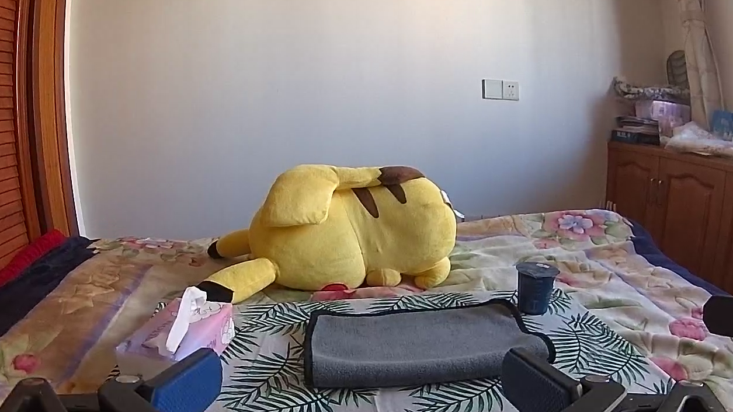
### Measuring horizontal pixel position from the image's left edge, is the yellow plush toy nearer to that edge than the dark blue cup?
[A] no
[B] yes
[B] yes

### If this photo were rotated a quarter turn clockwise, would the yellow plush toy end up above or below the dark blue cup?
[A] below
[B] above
[B] above

